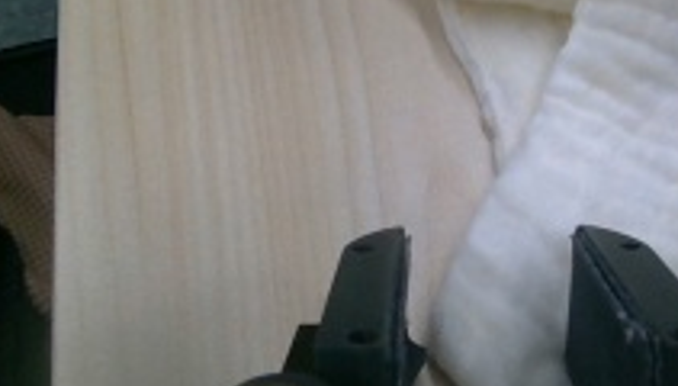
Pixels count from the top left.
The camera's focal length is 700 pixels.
**Question:** The spot at pixel (x=297, y=130) from the cloth at (x=522, y=342), distance? A rough figure will do. Reply in plain English.
**Answer:** approx 6 cm

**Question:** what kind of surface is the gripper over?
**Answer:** light wood with visible grain

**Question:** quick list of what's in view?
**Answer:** black gripper fingers, white fabric, pale wooden surface, brown textured material at left edge

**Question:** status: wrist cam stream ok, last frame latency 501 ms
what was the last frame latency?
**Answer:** The last frame latency was 501 ms.

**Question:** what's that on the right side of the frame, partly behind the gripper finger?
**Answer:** It's a white, soft-looking piece of fabric.

